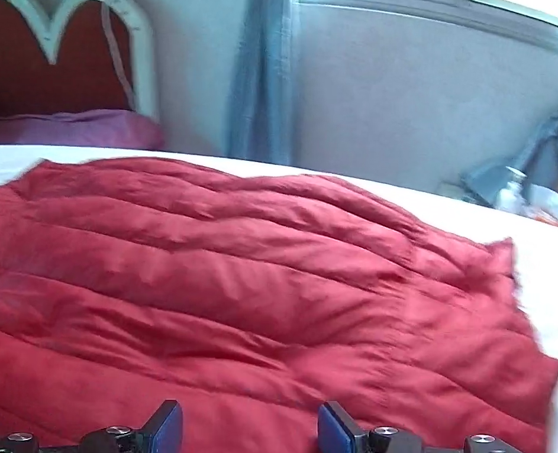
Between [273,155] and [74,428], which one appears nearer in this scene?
[74,428]

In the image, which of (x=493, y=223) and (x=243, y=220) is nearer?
(x=243, y=220)

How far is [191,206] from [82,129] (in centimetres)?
118.2

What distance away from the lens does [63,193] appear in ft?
1.04

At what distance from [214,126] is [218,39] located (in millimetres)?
279

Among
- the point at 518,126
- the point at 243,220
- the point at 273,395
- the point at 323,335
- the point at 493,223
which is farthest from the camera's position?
the point at 518,126

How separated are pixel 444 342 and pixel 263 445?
119mm

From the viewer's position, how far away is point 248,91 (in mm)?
1129

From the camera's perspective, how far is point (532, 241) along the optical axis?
1.159 ft

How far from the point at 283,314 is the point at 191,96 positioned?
48.46 inches

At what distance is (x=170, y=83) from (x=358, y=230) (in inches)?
46.97

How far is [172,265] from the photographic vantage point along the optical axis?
0.24 meters

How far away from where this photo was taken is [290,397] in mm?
173

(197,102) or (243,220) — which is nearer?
(243,220)

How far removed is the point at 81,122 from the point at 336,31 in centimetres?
84.8

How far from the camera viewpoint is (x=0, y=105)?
142.6 centimetres

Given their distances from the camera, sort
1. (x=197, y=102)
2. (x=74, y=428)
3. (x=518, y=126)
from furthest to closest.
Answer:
(x=197, y=102) → (x=518, y=126) → (x=74, y=428)

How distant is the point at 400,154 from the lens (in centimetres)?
127.8

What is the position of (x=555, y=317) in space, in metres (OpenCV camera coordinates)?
(0.204, 0.057, 0.271)

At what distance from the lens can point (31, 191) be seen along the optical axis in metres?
0.32

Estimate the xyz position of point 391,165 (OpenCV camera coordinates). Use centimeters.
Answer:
(33.9, -19.3, 130.2)

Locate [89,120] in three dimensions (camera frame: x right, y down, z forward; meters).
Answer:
(-0.609, -0.368, 1.327)

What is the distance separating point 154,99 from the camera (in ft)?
4.42
